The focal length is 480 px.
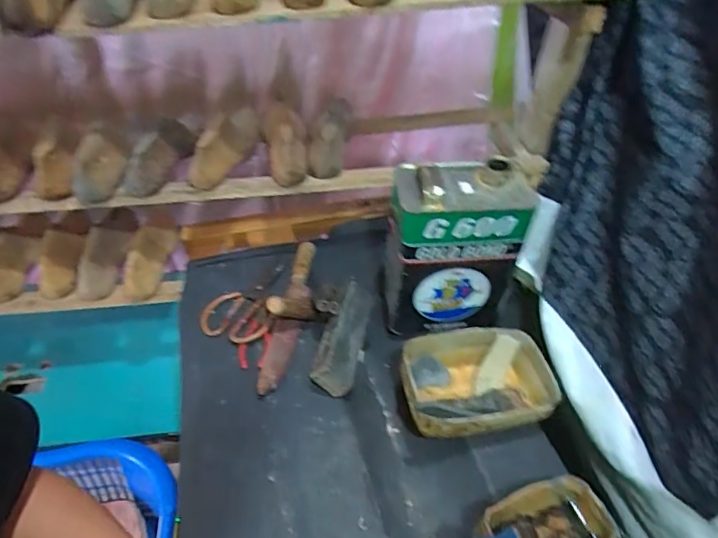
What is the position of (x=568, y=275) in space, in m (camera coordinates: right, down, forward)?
(0.340, 0.011, 0.811)

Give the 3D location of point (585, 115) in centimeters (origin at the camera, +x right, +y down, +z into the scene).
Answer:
(33.2, -22.7, 73.2)

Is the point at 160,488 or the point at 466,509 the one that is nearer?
the point at 466,509

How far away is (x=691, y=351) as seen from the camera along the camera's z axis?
611 millimetres

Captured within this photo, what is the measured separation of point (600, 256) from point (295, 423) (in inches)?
21.39

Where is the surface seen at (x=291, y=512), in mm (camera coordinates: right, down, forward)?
(-80, 281, 549)

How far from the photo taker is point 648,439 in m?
0.664

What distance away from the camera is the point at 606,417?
2.504ft

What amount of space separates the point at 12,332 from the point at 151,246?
0.412 m

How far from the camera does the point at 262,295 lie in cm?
76.8

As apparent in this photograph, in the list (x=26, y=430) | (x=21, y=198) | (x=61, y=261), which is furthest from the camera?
(x=61, y=261)

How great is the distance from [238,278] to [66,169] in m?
0.297

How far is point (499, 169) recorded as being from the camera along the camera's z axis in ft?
2.088

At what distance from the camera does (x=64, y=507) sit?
366mm

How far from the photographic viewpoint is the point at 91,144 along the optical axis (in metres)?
0.633

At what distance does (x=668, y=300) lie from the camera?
0.664m

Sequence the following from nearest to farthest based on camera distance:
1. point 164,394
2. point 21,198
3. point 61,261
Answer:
point 21,198, point 61,261, point 164,394

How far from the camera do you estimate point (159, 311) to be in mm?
1030

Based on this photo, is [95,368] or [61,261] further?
[95,368]

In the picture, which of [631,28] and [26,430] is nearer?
[26,430]

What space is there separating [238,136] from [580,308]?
624 mm

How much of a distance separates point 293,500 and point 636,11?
0.749 metres

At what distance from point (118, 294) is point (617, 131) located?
2.707 feet
